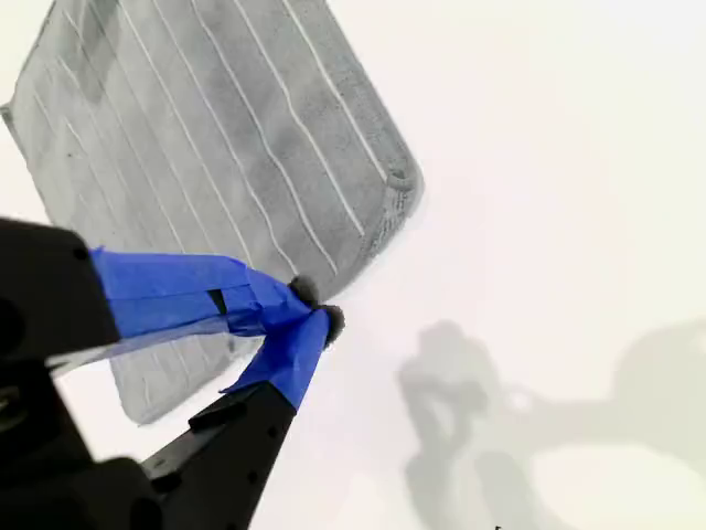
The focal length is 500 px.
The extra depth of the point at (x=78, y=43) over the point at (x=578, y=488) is 0.220 m.
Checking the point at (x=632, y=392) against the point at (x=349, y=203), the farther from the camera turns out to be the point at (x=349, y=203).
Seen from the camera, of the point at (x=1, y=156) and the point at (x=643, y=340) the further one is the point at (x=1, y=156).
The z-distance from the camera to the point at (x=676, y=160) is 0.171 m.
